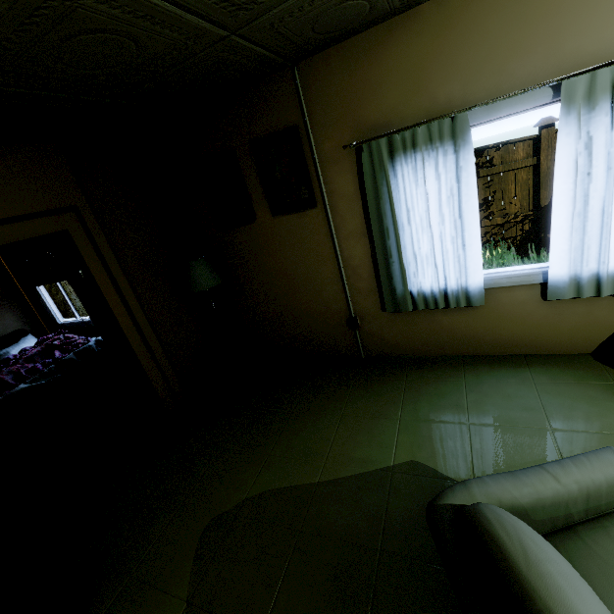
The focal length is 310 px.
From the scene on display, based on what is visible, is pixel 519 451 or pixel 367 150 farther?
pixel 367 150

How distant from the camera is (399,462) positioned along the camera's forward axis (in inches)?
87.7

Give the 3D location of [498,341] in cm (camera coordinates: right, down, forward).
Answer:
(178, 32, 292)

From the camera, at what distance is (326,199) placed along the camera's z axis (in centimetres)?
287

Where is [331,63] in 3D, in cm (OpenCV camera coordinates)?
(19, -188, 241)

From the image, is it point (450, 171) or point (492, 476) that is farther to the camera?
point (450, 171)

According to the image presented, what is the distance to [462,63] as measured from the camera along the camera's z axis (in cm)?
215

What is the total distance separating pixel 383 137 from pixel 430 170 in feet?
1.47

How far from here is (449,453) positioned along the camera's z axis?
2.19 metres

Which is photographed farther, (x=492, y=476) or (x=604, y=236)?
(x=604, y=236)

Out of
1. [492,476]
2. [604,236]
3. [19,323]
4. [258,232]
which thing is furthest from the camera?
[19,323]

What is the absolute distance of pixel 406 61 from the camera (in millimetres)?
2246

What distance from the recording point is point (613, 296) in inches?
96.1

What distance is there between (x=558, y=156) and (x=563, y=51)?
608mm

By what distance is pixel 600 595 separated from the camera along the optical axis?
1045 millimetres

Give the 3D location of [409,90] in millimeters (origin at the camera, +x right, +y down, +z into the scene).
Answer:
(761, -1601, 2316)

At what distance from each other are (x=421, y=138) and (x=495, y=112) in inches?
19.5

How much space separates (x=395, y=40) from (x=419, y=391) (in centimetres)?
273

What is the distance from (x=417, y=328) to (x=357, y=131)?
188cm

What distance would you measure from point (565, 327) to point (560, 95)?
1747 mm

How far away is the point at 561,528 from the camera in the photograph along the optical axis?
1.26 meters

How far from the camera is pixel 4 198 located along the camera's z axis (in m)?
2.25

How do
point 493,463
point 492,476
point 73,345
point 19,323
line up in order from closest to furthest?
point 492,476, point 493,463, point 73,345, point 19,323
